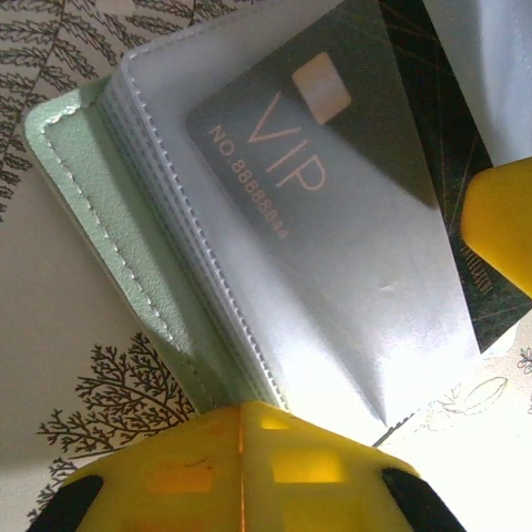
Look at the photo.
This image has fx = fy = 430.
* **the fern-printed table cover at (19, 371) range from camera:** 8 cm
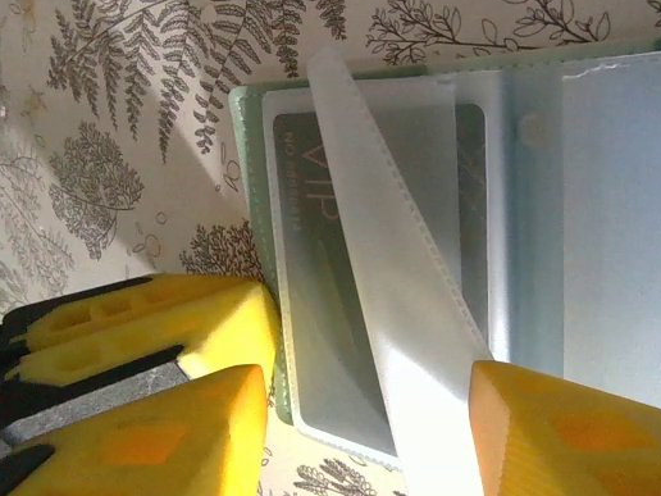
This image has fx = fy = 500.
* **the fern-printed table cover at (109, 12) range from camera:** 18 cm
